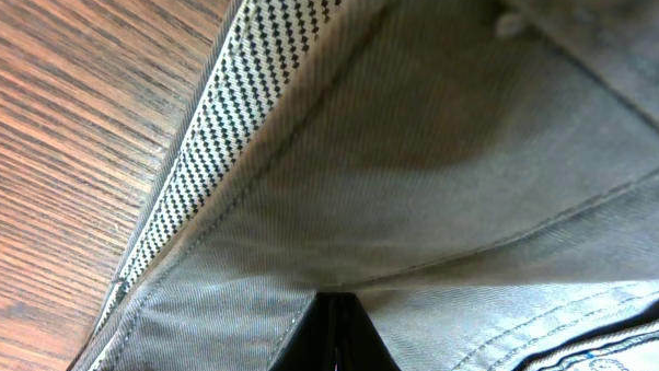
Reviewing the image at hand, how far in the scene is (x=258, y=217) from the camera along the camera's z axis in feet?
0.307

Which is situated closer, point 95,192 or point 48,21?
point 48,21

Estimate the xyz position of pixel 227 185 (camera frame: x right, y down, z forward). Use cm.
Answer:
(-2.5, 0.0, 8.9)

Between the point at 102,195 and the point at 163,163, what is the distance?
21 millimetres

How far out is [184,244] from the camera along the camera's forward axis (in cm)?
9.8

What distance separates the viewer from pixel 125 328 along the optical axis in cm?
11.4

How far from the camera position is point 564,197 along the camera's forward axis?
8.8 cm

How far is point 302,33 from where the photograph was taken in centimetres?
7.0

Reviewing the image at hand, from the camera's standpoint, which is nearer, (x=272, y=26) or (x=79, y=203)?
(x=272, y=26)

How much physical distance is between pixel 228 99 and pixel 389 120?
0.036 m

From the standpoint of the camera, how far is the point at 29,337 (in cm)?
12.6

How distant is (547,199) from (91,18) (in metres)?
0.110

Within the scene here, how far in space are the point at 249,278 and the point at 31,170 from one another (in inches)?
2.42

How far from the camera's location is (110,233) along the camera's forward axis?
99mm

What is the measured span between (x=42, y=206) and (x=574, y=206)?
139mm

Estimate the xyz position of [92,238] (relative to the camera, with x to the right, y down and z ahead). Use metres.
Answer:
(-0.066, 0.015, 0.100)

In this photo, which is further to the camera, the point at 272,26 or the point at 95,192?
the point at 95,192

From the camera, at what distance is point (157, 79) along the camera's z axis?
0.248 feet

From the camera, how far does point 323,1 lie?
67mm

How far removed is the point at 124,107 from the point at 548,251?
0.114 meters

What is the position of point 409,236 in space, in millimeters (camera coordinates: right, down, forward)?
(22, 14, 96)
